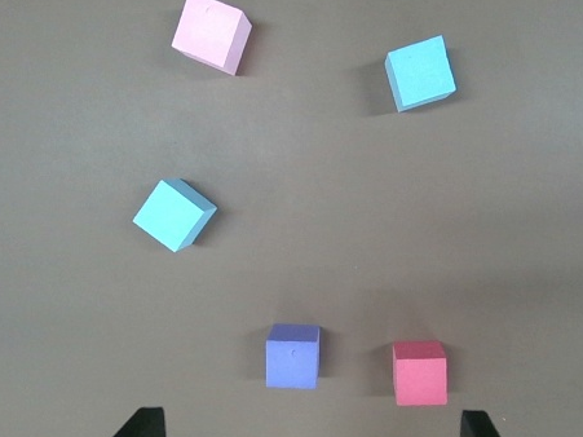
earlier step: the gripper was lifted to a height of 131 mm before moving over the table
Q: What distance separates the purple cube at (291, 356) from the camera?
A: 59.0 cm
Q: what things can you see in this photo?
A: five colored blocks and two dark gripper tips
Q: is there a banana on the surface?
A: no, there isn't
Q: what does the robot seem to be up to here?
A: it looks like it's getting ready to pick up or sort some blocks.
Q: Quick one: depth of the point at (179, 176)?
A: 64.3 cm
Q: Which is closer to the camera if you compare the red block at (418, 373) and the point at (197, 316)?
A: the red block at (418, 373)
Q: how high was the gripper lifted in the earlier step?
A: 131 mm
